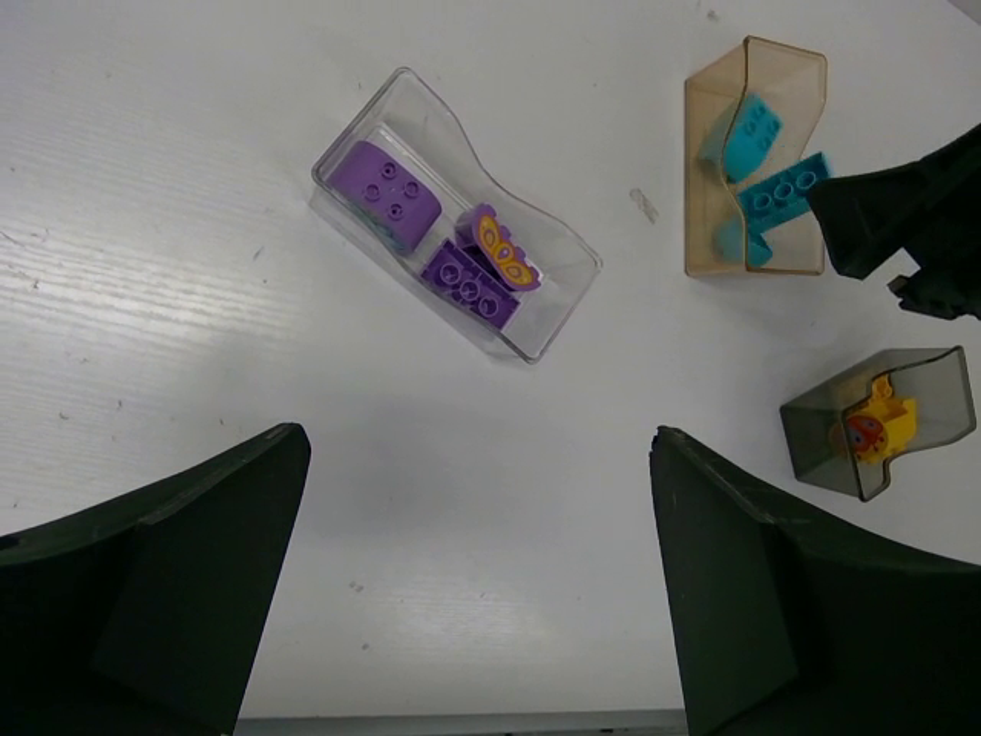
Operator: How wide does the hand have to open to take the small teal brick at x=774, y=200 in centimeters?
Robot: 3.2
